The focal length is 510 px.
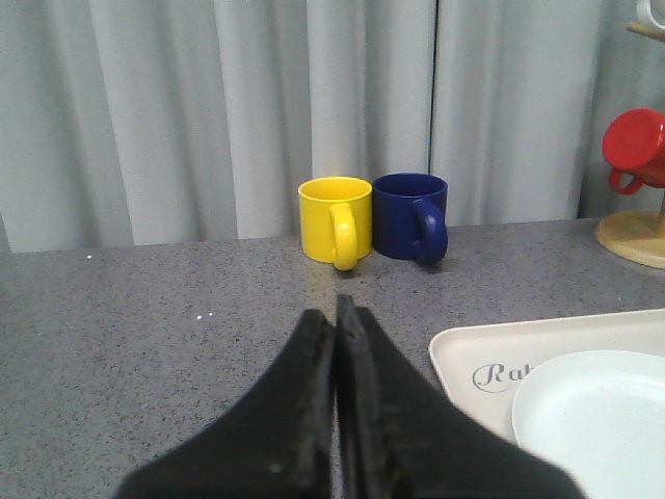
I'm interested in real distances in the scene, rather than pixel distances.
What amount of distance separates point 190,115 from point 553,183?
18.73 inches

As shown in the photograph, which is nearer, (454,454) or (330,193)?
(454,454)

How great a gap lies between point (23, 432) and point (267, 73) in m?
0.433

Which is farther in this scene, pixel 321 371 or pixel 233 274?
pixel 233 274

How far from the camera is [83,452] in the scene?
0.359 m

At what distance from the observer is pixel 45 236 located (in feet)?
2.189

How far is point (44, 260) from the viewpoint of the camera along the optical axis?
64.4 centimetres

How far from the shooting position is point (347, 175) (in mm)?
653

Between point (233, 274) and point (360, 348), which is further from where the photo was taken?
point (233, 274)

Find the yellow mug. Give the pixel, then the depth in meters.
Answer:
[335, 220], 0.555 meters

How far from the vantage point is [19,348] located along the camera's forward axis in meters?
0.475

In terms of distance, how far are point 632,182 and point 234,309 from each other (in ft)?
1.469

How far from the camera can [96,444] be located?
36.5 centimetres

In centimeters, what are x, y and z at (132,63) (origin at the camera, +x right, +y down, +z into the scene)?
(-23.1, -18.6, 59.0)

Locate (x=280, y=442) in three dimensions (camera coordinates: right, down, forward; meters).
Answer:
(-0.007, 0.027, 0.065)

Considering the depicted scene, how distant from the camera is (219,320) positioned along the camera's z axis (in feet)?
1.648

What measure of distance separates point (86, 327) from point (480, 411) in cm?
37.2

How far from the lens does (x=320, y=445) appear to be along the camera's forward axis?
0.074 metres
